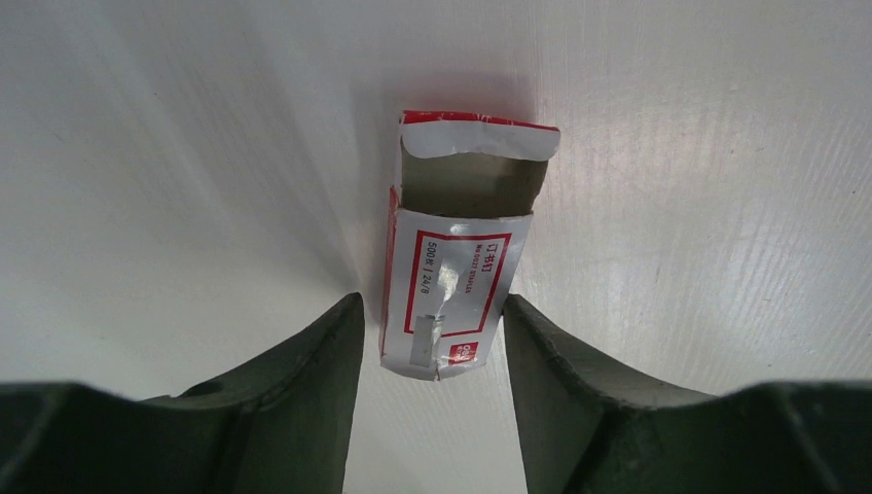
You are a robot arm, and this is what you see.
Q1. Should the hand be moved left or right to match up with the small white box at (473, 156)? Answer in JSON.
A1. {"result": "right"}

Q2. How far should I advance the hand so its fingertips are level with the small white box, in metres? Answer in JSON.
A2. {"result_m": 0.008}

